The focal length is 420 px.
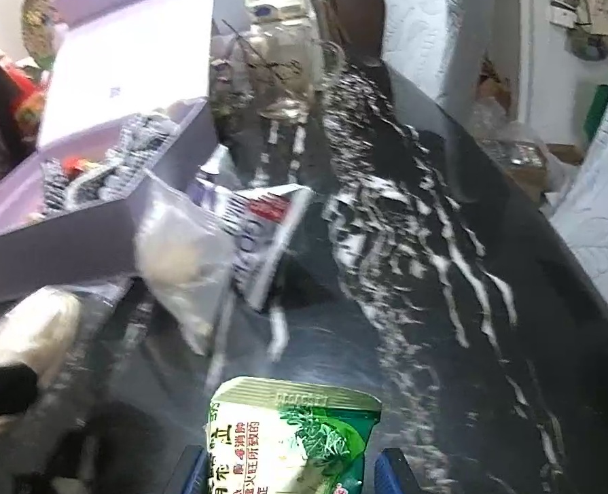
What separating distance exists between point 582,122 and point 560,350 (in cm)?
220.2

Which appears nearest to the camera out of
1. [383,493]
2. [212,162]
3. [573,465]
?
[383,493]

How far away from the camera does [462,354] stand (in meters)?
0.176

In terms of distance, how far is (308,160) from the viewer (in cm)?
37.8

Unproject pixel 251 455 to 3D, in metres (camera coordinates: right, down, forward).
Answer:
(-0.014, 0.055, 0.102)

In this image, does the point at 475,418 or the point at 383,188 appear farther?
the point at 383,188

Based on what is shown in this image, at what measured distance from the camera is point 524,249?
23.6cm

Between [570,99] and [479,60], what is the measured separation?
5.424 ft

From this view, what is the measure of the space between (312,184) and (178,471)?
0.267 m

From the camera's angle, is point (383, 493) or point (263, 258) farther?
point (263, 258)

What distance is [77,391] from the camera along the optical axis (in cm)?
18.7

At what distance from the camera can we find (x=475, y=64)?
55.0 centimetres

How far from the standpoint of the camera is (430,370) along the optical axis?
0.561ft

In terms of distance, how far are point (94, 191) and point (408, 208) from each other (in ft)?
0.853

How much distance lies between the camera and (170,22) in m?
0.451

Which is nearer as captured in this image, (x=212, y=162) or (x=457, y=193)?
(x=212, y=162)

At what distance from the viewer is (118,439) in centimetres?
16.0

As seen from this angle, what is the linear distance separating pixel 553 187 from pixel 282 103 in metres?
1.484

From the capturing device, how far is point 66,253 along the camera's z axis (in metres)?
0.253

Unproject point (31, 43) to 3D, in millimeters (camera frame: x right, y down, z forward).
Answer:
(-491, -420, 602)

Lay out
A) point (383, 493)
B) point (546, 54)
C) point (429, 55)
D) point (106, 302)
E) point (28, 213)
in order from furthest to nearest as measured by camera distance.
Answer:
point (546, 54)
point (429, 55)
point (28, 213)
point (106, 302)
point (383, 493)

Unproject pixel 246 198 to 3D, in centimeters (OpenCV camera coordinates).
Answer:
(-3.1, -2.6, 22.3)

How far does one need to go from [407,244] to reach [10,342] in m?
0.215
